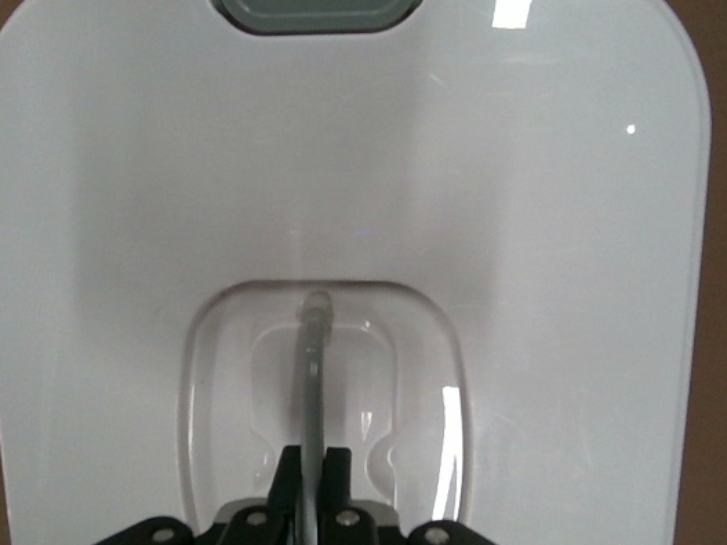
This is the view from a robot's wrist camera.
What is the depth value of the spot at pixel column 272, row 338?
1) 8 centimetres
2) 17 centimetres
2
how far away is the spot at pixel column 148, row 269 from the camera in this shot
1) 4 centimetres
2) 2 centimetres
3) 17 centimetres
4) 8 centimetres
3
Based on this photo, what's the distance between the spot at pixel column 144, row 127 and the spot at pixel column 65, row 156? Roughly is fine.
3 centimetres
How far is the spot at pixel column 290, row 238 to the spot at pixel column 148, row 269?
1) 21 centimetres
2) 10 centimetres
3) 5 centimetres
3
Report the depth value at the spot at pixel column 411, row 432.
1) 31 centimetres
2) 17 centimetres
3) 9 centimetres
2
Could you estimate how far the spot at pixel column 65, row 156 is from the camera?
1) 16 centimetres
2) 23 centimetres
1
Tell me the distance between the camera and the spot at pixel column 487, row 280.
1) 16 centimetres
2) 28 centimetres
1
